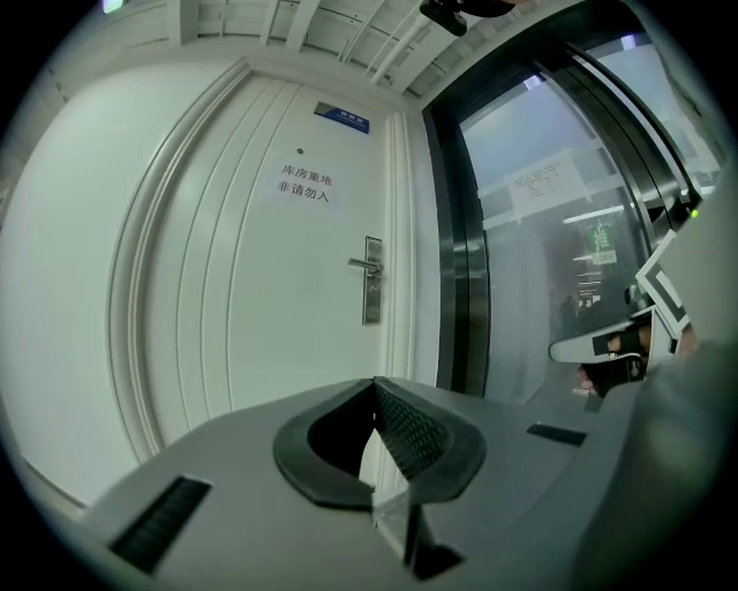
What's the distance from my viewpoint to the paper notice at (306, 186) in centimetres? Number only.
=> 54.9
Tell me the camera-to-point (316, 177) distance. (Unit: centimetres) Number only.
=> 56.8
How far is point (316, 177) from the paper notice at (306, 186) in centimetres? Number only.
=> 6.2
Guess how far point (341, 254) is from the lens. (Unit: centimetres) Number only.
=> 60.2
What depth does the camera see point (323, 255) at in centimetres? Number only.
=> 57.0
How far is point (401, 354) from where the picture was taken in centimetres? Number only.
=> 64.2
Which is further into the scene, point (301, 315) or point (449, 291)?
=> point (449, 291)
